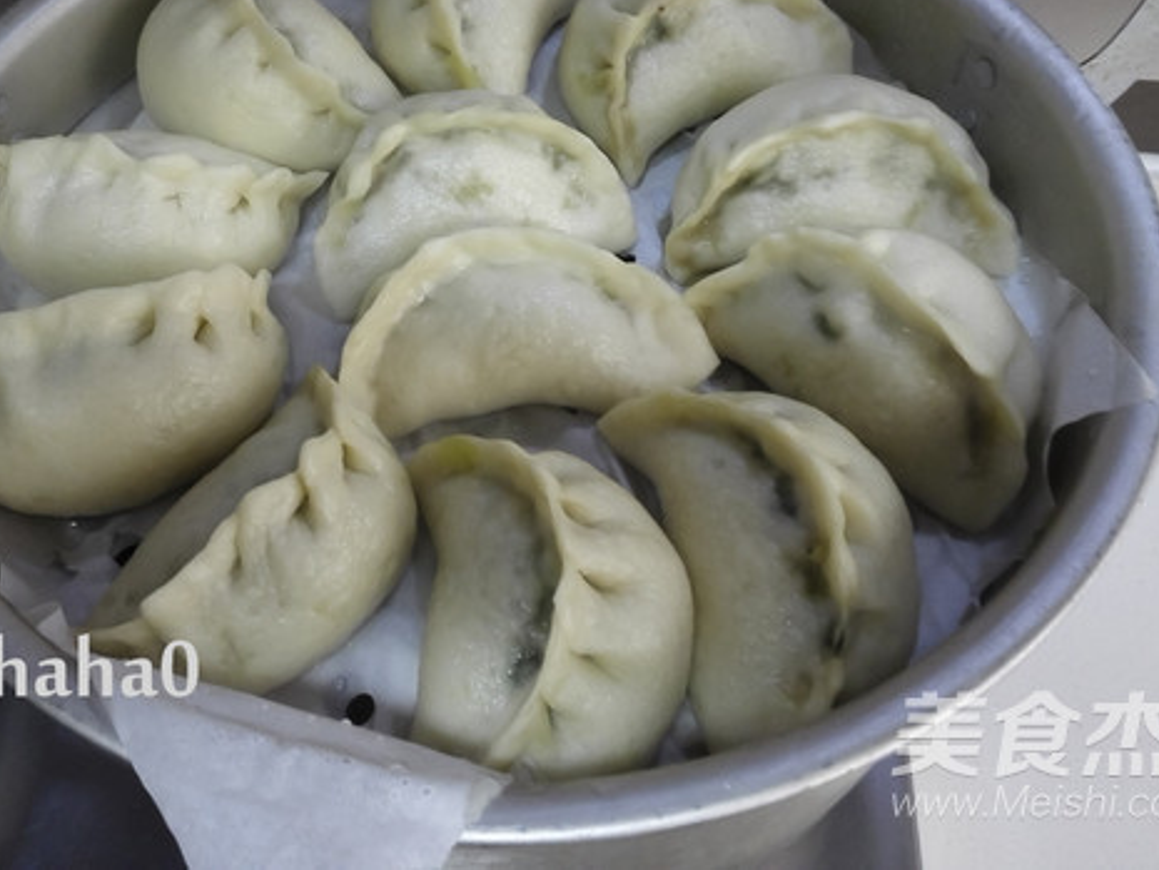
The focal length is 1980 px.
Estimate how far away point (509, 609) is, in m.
0.407
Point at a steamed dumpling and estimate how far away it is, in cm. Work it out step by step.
Position in the image: (517, 330)
Edges: (347, 340), (696, 320)
Apparent size = sqrt((696 - 347)**2 + (340 - 320)**2) = 350 px
Actual size ~ 8.0 cm
Depth = focal length * actual size / apparent size = 1980 * 8.0 / 350 = 45.3 cm
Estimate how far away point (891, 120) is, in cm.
46.2
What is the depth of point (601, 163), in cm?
47.7
